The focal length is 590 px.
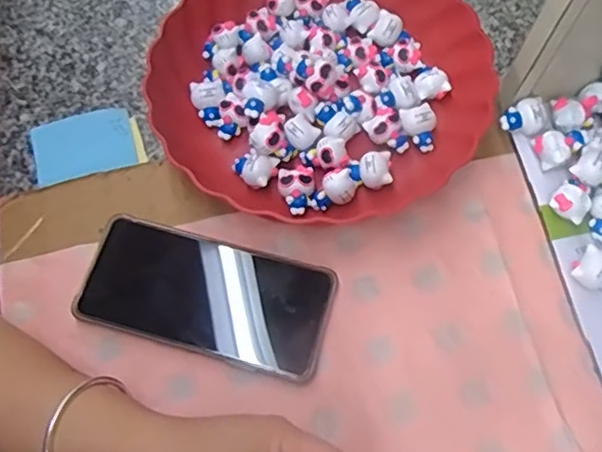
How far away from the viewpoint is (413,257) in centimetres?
41.9

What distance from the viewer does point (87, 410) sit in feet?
1.032

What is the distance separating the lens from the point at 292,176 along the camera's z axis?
41.2cm

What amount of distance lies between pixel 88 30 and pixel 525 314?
0.408m

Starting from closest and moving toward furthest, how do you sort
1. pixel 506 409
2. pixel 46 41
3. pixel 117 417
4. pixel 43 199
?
pixel 117 417
pixel 506 409
pixel 43 199
pixel 46 41

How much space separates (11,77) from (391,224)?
322 mm

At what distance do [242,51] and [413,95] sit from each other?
0.138m

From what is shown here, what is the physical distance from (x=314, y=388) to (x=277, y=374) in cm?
2.5

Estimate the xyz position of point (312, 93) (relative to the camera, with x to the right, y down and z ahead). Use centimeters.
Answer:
(0.8, -9.7, 43.5)

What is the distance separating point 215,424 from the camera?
30.3cm

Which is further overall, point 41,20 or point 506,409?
point 41,20

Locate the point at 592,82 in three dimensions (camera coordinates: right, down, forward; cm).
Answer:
(21.1, -10.4, 42.6)

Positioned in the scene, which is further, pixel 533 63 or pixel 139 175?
pixel 139 175

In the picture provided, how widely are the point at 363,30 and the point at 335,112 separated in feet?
0.285

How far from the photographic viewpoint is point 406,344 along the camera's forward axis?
0.395 metres

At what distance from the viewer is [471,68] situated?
0.434 m

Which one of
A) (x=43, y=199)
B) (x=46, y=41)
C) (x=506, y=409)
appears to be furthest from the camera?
(x=46, y=41)

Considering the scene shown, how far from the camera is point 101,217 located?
0.430m

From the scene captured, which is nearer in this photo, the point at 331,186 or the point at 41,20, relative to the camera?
the point at 331,186

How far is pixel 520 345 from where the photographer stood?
38.8cm

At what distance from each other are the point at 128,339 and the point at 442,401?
0.209 metres

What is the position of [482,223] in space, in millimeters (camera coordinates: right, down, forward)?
(131, -2, 425)

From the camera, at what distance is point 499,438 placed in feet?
1.217
